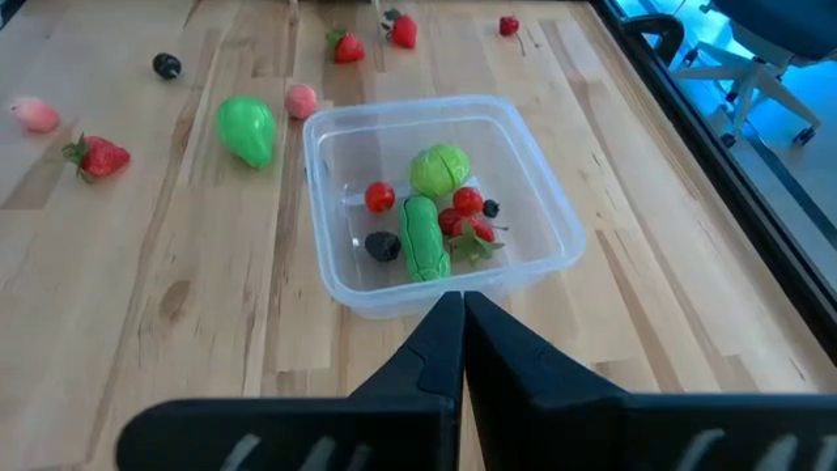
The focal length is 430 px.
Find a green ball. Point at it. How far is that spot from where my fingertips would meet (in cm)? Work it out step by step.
Where the fingertips would meet: pixel (468, 310), depth ≈ 10.9 cm
Green ball: pixel (440, 165), depth ≈ 34.8 cm
Ahead = object depth - fingertip depth = 34.8 - 10.9 = 23.9 cm
Right of the fingertips ≈ 0.0 cm
Down from the fingertips ≈ -7.7 cm
Total distance = √(ahead² + right² + down²) = √(23.9² + 0.0² + (-7.7)²) = 25.1 cm
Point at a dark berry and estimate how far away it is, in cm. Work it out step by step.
Location: (382, 242)
Opposite edges: (365, 247), (399, 247)
Span in the image = 399 - 365 = 34 px
Real span ≈ 2.6 cm
Depth = focal length · real span / span in the image = 430 · 2.6 / 34 = 32.9 cm
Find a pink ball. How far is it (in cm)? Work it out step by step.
Location: (301, 97)
Opposite edges: (301, 85), (301, 118)
Span in the image = 118 - 85 = 33 px
Real span ≈ 3.1 cm
Depth = focal length · real span / span in the image = 430 · 3.1 / 33 = 40.4 cm
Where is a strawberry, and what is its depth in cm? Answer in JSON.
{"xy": [100, 157], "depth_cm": 34.1}
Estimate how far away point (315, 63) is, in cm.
47.4
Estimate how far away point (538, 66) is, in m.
0.509
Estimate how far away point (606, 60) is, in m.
0.529
